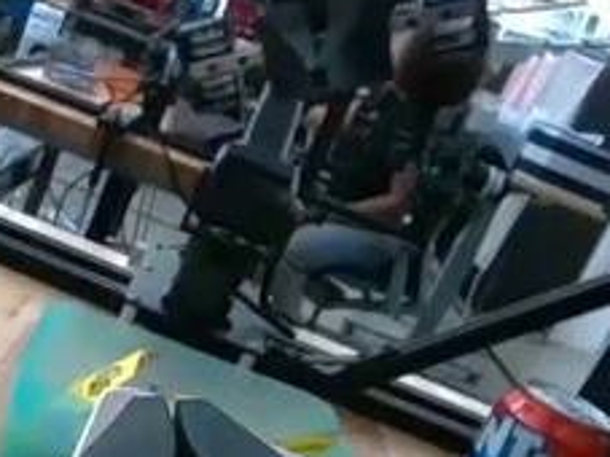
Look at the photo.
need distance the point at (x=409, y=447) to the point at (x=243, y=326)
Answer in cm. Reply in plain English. The distance separating the point at (x=409, y=447) and the point at (x=243, y=326) is roughly 17 centimeters.
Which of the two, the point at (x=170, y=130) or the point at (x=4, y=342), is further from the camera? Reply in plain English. Of the two, the point at (x=170, y=130) and the point at (x=4, y=342), the farther is the point at (x=170, y=130).
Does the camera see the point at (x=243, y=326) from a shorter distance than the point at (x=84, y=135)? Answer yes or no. Yes
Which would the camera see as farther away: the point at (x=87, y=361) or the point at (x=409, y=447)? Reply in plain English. Looking at the point at (x=87, y=361) and the point at (x=409, y=447), the one further back is the point at (x=409, y=447).
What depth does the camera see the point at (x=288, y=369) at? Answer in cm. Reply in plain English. Looking through the camera, the point at (x=288, y=369) is about 76 centimeters away.
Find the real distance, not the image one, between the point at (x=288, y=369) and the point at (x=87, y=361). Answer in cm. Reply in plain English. The real-world distance between the point at (x=288, y=369) and the point at (x=87, y=361) is approximately 28 centimeters.
